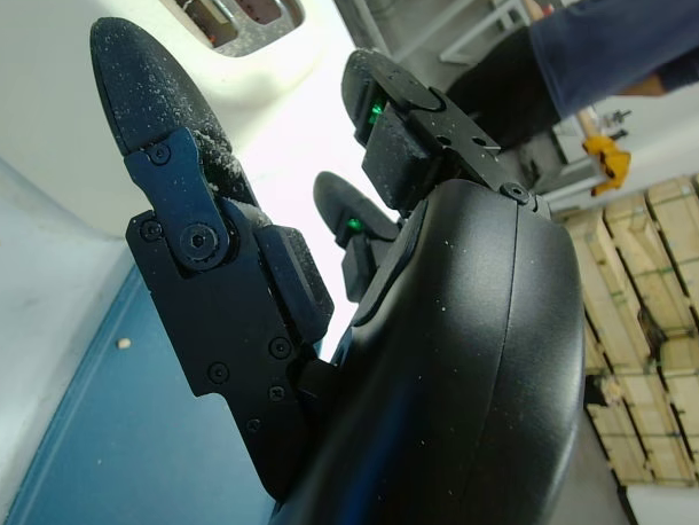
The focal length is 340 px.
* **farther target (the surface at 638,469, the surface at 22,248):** The surface at 638,469.
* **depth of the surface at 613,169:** 227 cm.
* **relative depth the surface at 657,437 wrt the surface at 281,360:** 218 cm.
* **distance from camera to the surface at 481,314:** 6 cm.
